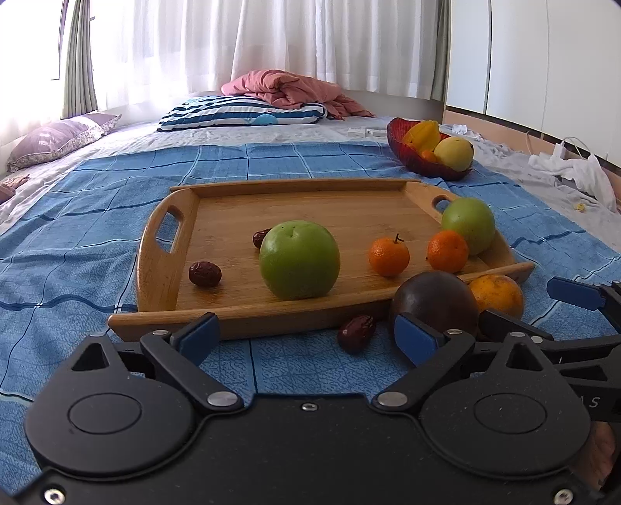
Could you estimate how far the wooden tray at 373,206 is from the camera (cm)?
37.2 cm
Which is further off, the spot at 488,215 or the blue checked blanket at 97,218?
The blue checked blanket at 97,218
How far away from the viewer does the spot at 97,64 sit (cm)?
109.7 cm
For this image, is the camera closer to the spot at 416,102 or not, when compared with the spot at 378,21?
No
Calculate the distance from the blue checked blanket at 97,218 to the spot at 378,21. Answer in cm.
186.1 cm
